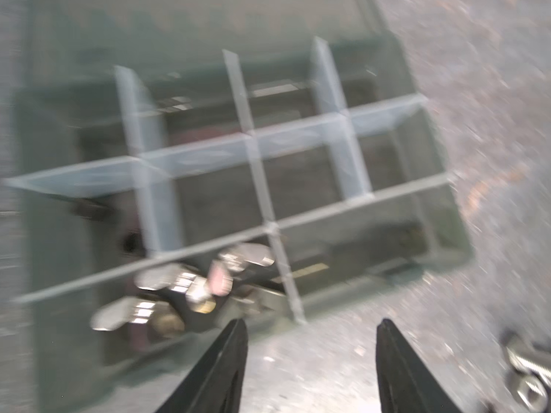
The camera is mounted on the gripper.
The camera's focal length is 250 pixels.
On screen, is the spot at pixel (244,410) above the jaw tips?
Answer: no
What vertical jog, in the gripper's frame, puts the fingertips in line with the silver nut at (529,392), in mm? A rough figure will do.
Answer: 159 mm down
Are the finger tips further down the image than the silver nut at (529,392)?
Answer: no
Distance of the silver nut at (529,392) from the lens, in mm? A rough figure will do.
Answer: 220 mm
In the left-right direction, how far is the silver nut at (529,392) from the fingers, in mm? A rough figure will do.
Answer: 198 mm right
